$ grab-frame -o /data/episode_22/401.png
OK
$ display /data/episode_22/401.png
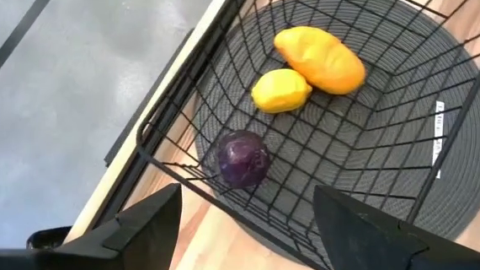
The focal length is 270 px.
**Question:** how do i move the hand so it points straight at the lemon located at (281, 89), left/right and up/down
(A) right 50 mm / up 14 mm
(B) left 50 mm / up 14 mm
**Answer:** A

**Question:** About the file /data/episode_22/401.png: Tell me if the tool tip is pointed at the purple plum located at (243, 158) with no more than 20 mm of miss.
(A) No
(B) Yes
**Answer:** A

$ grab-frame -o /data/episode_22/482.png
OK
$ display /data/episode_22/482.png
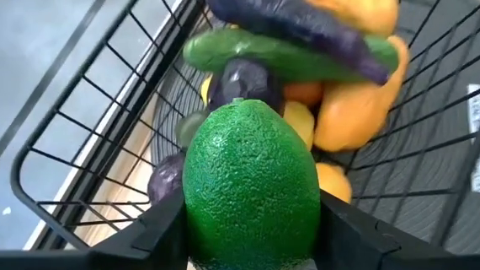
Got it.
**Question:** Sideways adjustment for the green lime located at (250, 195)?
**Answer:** left 4 mm

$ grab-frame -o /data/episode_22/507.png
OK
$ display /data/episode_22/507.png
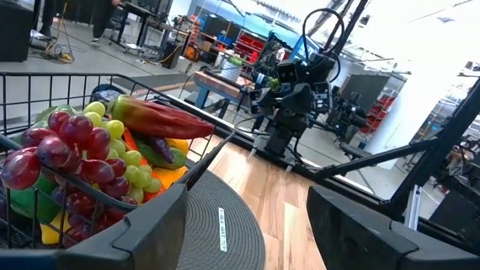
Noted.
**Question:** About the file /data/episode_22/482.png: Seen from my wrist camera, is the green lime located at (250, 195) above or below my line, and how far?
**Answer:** up 16 mm

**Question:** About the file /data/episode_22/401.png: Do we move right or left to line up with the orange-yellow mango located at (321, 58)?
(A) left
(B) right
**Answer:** B

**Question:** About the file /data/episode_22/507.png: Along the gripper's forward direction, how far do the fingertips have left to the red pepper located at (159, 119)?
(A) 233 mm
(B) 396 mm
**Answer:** A

